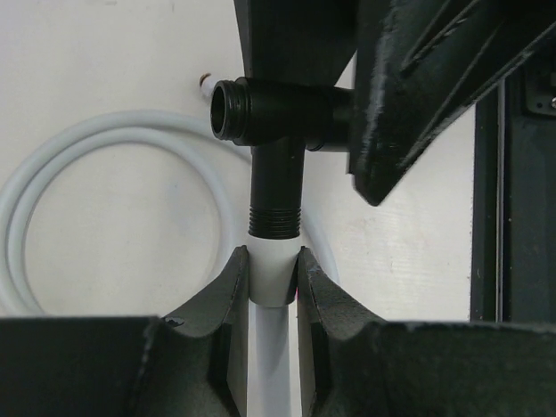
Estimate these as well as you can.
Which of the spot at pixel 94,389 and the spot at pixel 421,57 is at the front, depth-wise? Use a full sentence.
Of the spot at pixel 94,389 and the spot at pixel 421,57, the camera is closer to the spot at pixel 94,389.

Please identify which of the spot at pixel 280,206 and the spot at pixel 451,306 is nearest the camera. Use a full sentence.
Between the spot at pixel 451,306 and the spot at pixel 280,206, the nearer to the camera turns out to be the spot at pixel 280,206.

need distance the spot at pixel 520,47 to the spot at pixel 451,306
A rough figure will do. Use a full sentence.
distance from the spot at pixel 520,47 to the spot at pixel 451,306 is roughly 11 inches

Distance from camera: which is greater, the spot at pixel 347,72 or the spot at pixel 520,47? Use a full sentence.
Of the pair the spot at pixel 347,72 and the spot at pixel 520,47, the one farther out is the spot at pixel 347,72.

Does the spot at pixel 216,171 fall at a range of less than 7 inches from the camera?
No

